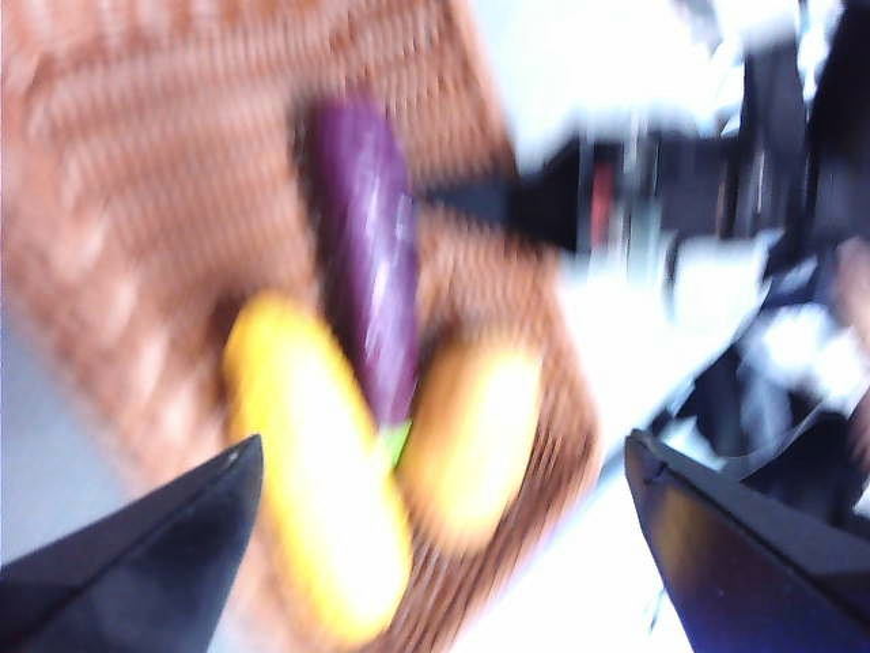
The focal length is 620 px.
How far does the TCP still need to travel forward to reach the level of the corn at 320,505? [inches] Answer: Approximately 4 in.
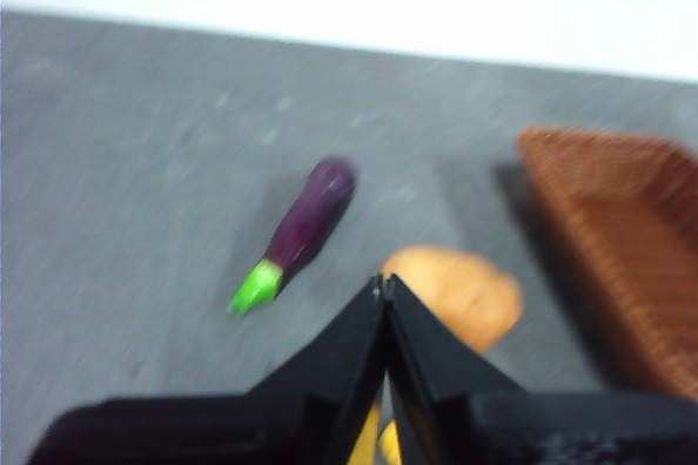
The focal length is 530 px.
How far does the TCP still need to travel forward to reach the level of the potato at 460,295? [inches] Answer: Approximately 6 in.
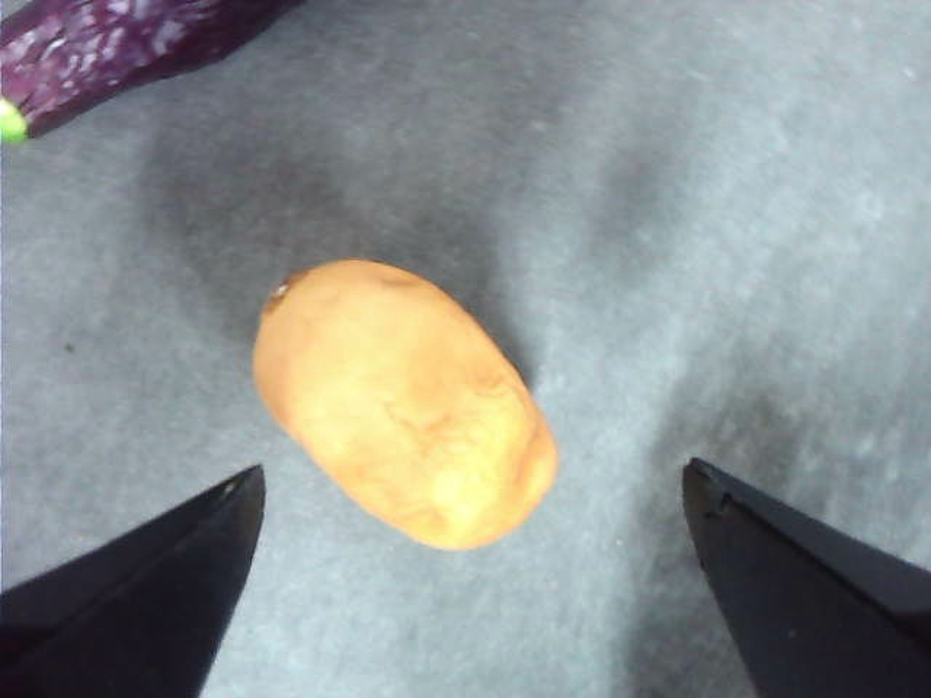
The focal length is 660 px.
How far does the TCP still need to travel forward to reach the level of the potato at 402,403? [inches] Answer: Approximately 1 in.
